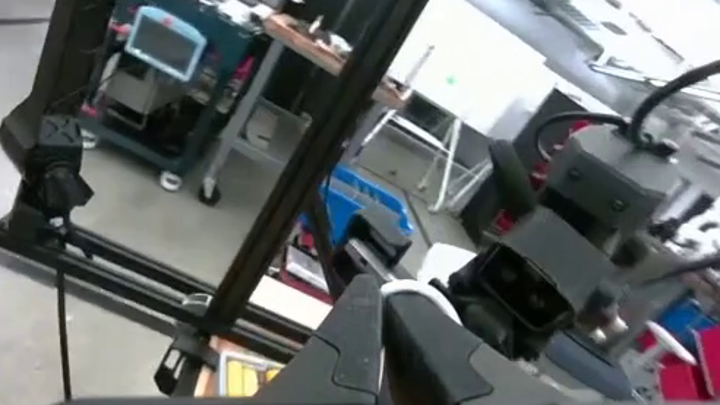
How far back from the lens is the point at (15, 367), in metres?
1.151 metres
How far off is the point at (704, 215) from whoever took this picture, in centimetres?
306.3 centimetres
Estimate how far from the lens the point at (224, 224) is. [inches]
91.1 inches
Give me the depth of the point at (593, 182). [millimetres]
255 millimetres
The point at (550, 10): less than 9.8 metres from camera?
Yep
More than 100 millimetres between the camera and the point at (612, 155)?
Yep
